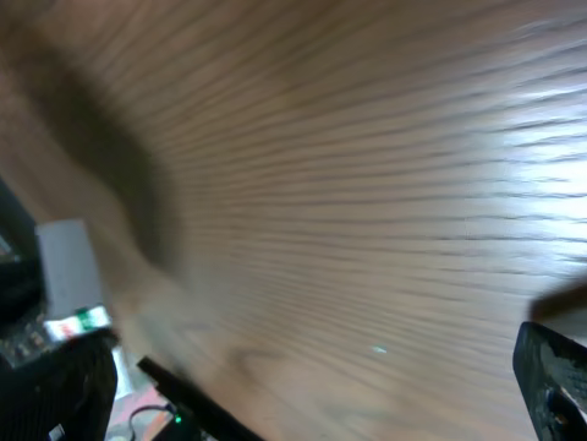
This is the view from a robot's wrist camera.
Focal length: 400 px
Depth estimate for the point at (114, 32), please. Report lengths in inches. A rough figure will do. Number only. 6
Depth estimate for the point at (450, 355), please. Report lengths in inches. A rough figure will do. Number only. 5
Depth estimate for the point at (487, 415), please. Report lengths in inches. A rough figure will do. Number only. 5
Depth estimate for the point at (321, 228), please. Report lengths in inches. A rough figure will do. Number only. 5
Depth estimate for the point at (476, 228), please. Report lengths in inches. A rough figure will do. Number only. 4
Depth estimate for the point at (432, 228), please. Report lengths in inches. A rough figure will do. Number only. 4
